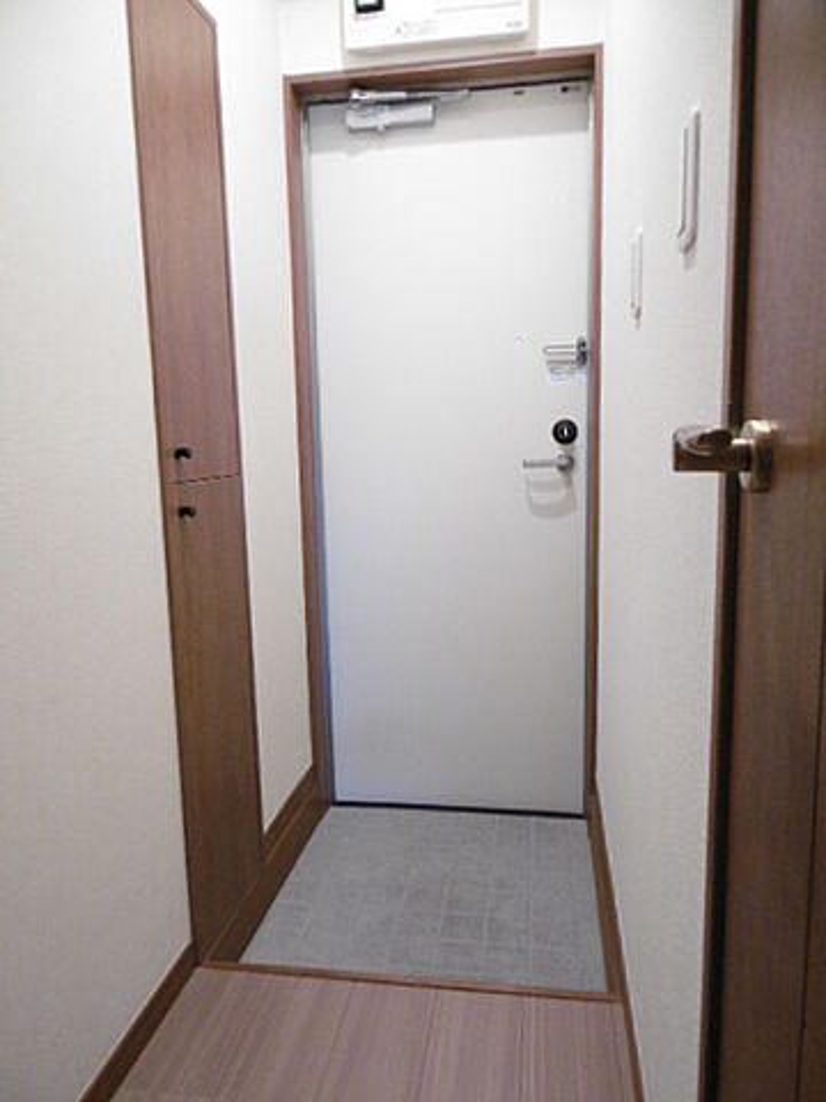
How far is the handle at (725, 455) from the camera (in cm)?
51.3
